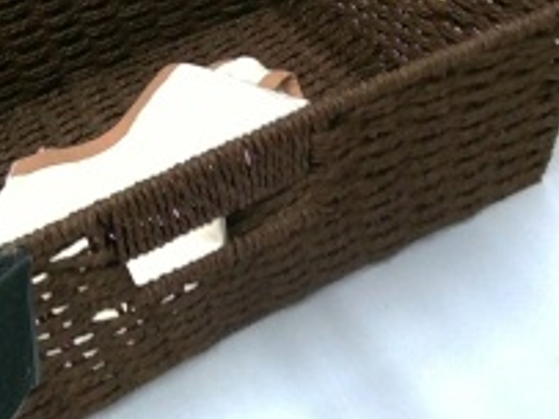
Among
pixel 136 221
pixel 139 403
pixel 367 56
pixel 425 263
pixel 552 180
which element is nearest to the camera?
pixel 136 221

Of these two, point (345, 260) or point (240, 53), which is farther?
point (240, 53)

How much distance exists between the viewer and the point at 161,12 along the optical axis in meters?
0.446

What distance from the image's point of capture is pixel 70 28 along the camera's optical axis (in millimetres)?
419

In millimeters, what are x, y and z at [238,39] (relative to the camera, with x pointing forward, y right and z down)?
(466, -32, -131)

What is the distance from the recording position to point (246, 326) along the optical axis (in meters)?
0.299

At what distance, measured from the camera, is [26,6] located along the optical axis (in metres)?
0.393

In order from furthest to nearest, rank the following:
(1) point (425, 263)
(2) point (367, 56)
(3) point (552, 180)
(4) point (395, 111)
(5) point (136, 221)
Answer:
1. (2) point (367, 56)
2. (3) point (552, 180)
3. (1) point (425, 263)
4. (4) point (395, 111)
5. (5) point (136, 221)

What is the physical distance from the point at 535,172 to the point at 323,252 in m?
0.135

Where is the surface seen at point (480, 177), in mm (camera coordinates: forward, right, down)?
(305, 101, -16)

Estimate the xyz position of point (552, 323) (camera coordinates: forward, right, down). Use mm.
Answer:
(284, 129, 54)

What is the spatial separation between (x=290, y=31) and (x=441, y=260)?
0.757 feet

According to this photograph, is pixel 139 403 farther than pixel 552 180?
No

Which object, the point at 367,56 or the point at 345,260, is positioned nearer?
the point at 345,260

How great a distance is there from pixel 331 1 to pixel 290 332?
0.269 meters

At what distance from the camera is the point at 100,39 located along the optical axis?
436mm

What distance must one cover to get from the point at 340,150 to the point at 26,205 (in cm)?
20.8

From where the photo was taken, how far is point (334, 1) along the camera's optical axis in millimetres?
451

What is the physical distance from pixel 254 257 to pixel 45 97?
0.264 m

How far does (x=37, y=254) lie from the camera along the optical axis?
19.8 centimetres

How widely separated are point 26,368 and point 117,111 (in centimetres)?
36.0

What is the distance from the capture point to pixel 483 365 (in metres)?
0.275

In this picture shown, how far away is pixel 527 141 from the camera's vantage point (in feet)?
1.004
